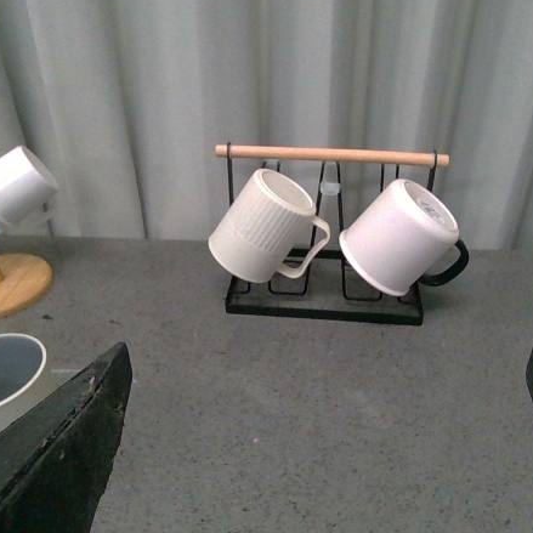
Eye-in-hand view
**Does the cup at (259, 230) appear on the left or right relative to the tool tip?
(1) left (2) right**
1

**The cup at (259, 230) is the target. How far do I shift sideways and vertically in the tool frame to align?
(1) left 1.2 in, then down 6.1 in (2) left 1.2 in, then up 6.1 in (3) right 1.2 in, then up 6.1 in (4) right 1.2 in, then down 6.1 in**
1

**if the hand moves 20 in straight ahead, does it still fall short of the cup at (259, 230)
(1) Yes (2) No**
2

